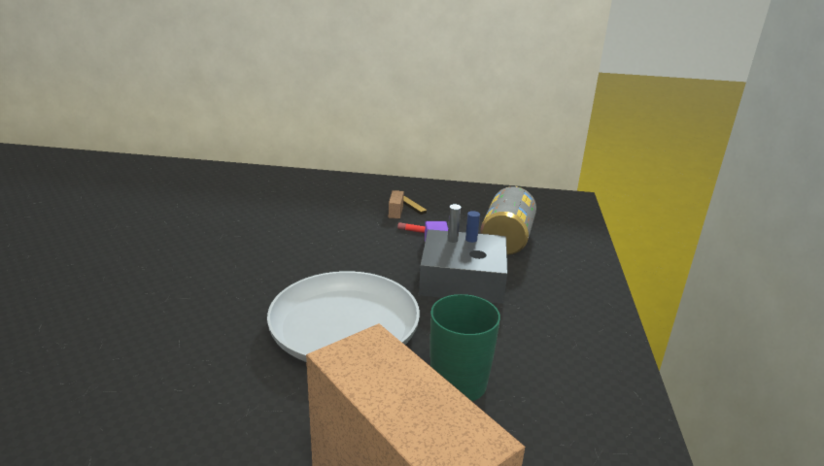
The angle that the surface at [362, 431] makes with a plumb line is 0 degrees.
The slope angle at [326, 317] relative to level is 0 degrees.
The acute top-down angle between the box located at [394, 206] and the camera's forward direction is 4 degrees.
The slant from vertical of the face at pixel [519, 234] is 0 degrees.
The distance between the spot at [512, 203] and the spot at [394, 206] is 20.7 cm.
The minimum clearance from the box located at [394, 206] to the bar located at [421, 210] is 0.6 cm.
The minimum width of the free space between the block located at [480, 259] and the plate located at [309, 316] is 2.9 cm.
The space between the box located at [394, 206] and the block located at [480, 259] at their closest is 13.5 cm.
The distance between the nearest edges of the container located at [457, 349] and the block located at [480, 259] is 13.2 cm.
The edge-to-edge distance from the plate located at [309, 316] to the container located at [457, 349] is 4.1 cm.
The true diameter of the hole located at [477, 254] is 2.4 cm.
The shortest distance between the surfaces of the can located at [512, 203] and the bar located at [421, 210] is 11.6 cm.
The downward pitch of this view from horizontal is 28 degrees.
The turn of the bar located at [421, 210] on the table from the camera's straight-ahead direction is 36 degrees.
